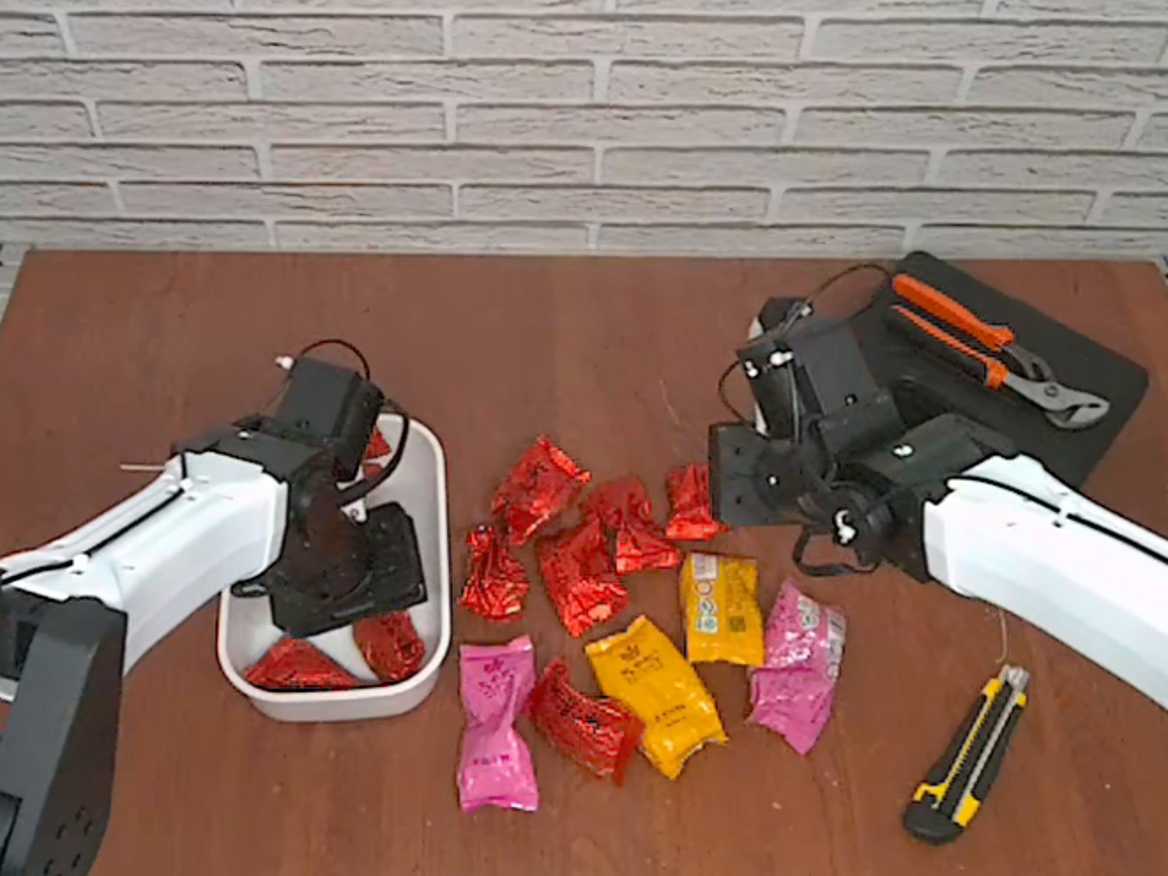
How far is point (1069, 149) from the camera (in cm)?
117.5
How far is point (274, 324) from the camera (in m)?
1.179
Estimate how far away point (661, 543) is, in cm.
100.9
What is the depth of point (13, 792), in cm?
48.4
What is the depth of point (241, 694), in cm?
87.9
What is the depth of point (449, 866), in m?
0.874
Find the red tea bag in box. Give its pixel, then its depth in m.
(539, 484), 1.036 m
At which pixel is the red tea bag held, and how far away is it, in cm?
(492, 587), 98.1 cm
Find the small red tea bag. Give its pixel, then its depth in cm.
(603, 739), 89.2 cm
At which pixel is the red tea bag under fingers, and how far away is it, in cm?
(622, 509), 102.1 cm
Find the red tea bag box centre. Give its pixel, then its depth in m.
(578, 566), 0.987 m
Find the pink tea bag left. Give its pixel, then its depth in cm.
(497, 751), 87.4 cm
